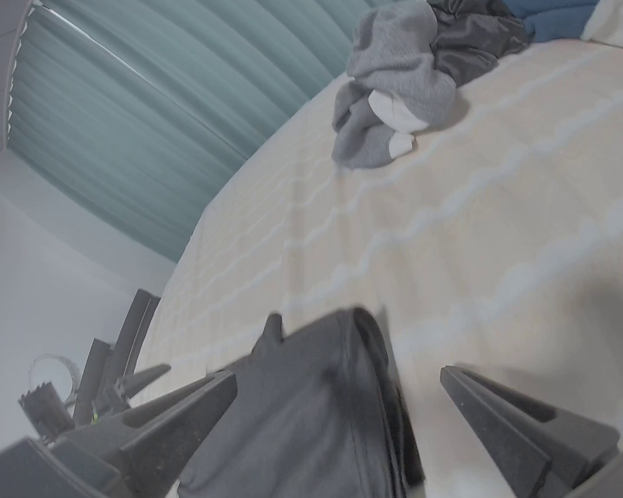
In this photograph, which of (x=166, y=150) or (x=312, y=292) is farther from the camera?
(x=166, y=150)

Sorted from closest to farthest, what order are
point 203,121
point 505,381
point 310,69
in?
point 505,381 < point 310,69 < point 203,121

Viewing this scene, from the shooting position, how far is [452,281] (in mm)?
110

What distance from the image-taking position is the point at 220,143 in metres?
1.447

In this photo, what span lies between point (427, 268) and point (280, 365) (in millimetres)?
119

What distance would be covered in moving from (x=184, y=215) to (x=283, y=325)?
2.116 meters

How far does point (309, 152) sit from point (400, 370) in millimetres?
402

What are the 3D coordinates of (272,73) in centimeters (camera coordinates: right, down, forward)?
(-24.6, -101.6, 111.5)

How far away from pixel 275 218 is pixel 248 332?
181 mm

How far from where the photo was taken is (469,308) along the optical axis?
96mm

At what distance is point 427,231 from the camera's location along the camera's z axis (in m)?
0.140

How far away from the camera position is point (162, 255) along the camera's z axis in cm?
234.8

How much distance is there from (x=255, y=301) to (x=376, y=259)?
165 millimetres

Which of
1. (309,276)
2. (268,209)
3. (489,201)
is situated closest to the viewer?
(489,201)

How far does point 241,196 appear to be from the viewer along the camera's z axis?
672mm

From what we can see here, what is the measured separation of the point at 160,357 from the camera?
496mm

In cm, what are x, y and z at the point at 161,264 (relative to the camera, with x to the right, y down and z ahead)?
(-169.6, 15.8, 229.0)

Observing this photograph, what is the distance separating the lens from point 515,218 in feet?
0.319

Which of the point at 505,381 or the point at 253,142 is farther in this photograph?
the point at 253,142

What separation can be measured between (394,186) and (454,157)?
0.186ft

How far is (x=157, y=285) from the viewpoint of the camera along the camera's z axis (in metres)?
2.158

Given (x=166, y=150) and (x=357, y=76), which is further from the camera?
(x=166, y=150)

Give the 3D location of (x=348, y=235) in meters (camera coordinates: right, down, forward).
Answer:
(0.033, -0.012, 0.198)
